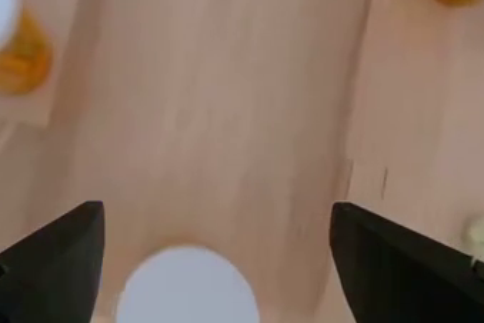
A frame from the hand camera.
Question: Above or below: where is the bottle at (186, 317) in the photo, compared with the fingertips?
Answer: below

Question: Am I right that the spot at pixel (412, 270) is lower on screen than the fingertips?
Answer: yes

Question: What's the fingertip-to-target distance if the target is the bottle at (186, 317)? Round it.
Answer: 5 centimeters

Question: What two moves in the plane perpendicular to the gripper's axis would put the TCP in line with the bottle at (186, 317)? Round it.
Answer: 1 centimeter to the left / 4 centimeters down

